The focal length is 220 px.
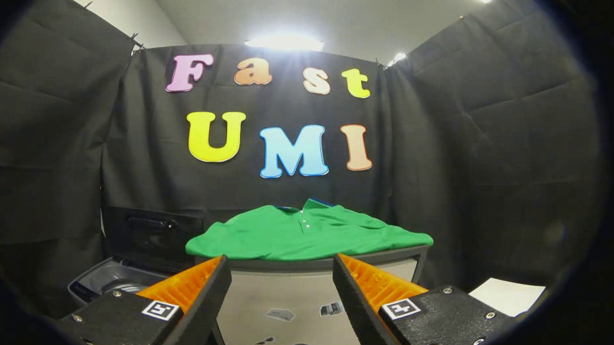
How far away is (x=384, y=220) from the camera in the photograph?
3.726 ft

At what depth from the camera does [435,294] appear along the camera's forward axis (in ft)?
0.24

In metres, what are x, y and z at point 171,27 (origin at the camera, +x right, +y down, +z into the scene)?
(-1.597, -2.044, 1.664)

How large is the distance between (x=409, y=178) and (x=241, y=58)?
50.23 inches

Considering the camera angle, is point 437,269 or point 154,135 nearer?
point 437,269

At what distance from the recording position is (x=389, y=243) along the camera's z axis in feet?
1.08

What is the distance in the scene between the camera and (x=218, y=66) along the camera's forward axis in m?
1.09

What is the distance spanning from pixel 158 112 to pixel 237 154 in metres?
0.53

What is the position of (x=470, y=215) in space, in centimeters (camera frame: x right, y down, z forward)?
(72.6, 21.8, 74.1)

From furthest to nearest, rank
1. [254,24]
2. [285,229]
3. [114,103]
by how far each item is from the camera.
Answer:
[254,24]
[114,103]
[285,229]

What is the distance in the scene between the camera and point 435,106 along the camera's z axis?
37.22 inches

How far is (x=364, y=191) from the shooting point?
1.14 m

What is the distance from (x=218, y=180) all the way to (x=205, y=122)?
0.37m

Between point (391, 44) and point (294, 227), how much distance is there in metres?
3.13

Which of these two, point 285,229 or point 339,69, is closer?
point 285,229

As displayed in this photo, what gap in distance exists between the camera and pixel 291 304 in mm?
291

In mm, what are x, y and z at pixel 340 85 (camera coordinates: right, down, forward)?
(219, -625, 1257)

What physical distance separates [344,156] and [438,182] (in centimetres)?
52.0

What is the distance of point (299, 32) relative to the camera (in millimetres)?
2265

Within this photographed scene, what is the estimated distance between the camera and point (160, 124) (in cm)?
93.4

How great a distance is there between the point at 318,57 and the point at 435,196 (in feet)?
4.00

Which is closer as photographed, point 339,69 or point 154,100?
point 154,100

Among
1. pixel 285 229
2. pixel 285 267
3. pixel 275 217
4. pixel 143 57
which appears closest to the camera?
pixel 285 267
